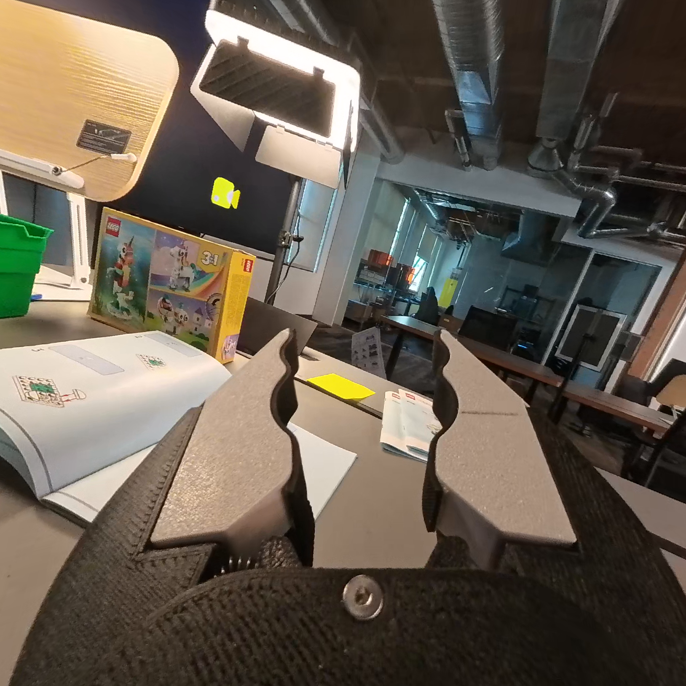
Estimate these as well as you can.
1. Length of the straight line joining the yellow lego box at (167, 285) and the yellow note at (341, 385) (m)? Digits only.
0.25
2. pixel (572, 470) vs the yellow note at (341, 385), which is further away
yellow note at (341, 385)
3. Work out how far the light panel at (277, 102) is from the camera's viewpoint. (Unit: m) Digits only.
0.48
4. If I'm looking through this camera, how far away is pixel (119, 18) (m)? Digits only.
1.34
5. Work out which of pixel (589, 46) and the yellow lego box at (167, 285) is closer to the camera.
yellow lego box at (167, 285)
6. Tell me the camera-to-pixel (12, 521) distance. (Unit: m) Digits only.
0.17
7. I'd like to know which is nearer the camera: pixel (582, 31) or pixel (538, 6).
pixel (582, 31)
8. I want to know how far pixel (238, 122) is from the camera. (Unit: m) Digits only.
0.67
